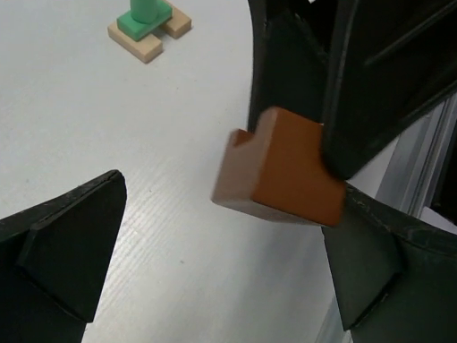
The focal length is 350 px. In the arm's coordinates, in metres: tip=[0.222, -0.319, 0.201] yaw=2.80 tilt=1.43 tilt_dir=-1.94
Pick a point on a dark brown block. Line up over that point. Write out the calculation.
Dark brown block: pixel (275, 179)
Going straight down, the gripper lands at: (219, 179)
Error right in the picture ≈ 0.010 m
Error up in the picture ≈ -0.020 m
Picture right, in the arm's axes = (cos(yaw), sin(yaw)) = (cos(2.80), sin(2.80)) = (-0.942, 0.335)
Picture up, in the arm's axes = (-sin(yaw), cos(yaw)) = (-0.335, -0.942)
Move = error right × picture right + error up × picture up = 0.010 × (-0.942, 0.335) + (-0.020) × (-0.335, -0.942) = (-0.003, 0.022) m
Target = tip + move = (0.222, -0.319) + (-0.003, 0.022) = (0.219, -0.297) m
Length of the move = √((-0.003)² + 0.022²) = 0.022 m
Already lined up (within 0.02 m)? 0.022 ≥ 0.02, so no
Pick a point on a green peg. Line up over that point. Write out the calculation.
Green peg: pixel (148, 12)
Going straight down, the gripper lands at: (219, 179)
Error right in the picture ≈ -0.063 m
Error up in the picture ≈ 0.254 m
Picture right, in the arm's axes = (cos(yaw), sin(yaw)) = (cos(2.80), sin(2.80)) = (-0.942, 0.335)
Picture up, in the arm's axes = (-sin(yaw), cos(yaw)) = (-0.335, -0.942)
Move = error right × picture right + error up × picture up = -0.063 × (-0.942, 0.335) + 0.254 × (-0.335, -0.942) = (-0.026, -0.260) m
Target = tip + move = (0.222, -0.319) + (-0.026, -0.260) = (0.196, -0.579) m
Length of the move = √((-0.026)² + (-0.260)²) = 0.261 m
Already lined up (within 0.02 m)? 0.261 ≥ 0.02, so no
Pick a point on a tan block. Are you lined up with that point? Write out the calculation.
Tan block: pixel (178, 25)
Going straight down, the gripper lands at: (219, 179)
Error right in the picture ≈ -0.030 m
Error up in the picture ≈ 0.273 m
Picture right, in the arm's axes = (cos(yaw), sin(yaw)) = (cos(2.80), sin(2.80)) = (-0.942, 0.335)
Picture up, in the arm's axes = (-sin(yaw), cos(yaw)) = (-0.335, -0.942)
Move = error right × picture right + error up × picture up = -0.030 × (-0.942, 0.335) + 0.273 × (-0.335, -0.942) = (-0.063, -0.267) m
Target = tip + move = (0.222, -0.319) + (-0.063, -0.267) = (0.159, -0.586) m
Length of the move = √((-0.063)² + (-0.267)²) = 0.274 m
Lined up (within 0.02 m)? 0.274 ≥ 0.02, so no
